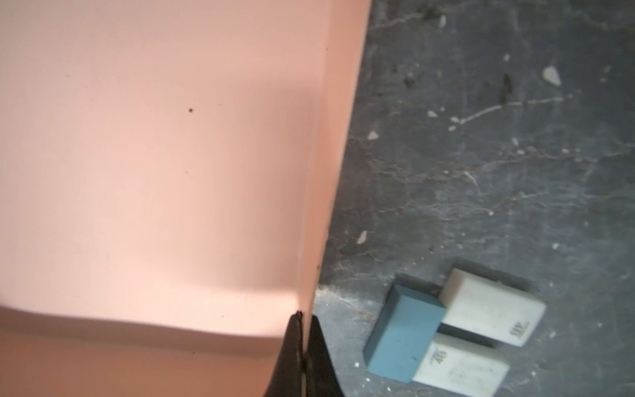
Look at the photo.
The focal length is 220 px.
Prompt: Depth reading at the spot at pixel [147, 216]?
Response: 4.1 inches.

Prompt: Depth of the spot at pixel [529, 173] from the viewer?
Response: 4.1 inches.

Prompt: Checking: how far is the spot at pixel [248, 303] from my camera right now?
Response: 4.6 inches.

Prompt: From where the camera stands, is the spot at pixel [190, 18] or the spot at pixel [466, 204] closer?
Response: The spot at pixel [190, 18].

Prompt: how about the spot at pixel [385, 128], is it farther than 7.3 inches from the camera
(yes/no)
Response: No.

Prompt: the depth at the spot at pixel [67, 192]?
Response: 3.9 inches.

